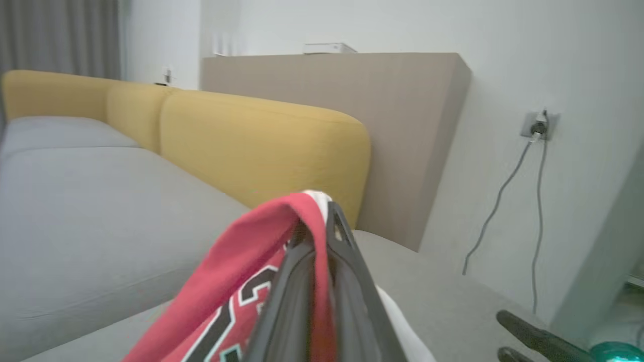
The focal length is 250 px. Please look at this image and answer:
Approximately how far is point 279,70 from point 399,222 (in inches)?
34.27

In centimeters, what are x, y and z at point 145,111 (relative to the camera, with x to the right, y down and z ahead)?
(-103.0, -46.9, 139.4)

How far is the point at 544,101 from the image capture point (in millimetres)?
767

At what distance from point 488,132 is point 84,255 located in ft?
3.879

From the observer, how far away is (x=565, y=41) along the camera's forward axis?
708 millimetres

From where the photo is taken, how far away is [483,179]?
35.49 inches

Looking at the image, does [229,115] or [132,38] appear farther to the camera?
[132,38]

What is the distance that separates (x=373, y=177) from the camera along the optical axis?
90.8 cm

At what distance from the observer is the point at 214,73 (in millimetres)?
1498

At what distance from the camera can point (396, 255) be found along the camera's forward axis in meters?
0.599

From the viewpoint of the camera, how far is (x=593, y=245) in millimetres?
726

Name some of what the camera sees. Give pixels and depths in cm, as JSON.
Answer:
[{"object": "beige block", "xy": [352, 101], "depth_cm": 92.4}, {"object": "yellow backrest", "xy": [261, 145], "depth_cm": 79.4}]

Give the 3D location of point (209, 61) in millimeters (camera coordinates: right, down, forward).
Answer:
(-713, -822, 1514)

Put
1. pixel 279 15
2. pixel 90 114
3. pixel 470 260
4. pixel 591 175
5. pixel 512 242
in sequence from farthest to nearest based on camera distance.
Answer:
pixel 90 114 > pixel 279 15 > pixel 470 260 > pixel 512 242 > pixel 591 175

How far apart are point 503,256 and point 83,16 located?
3976 mm

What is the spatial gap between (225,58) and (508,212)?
5.225 feet

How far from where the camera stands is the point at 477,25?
33.37 inches

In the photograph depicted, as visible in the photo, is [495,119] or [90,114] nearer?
[495,119]
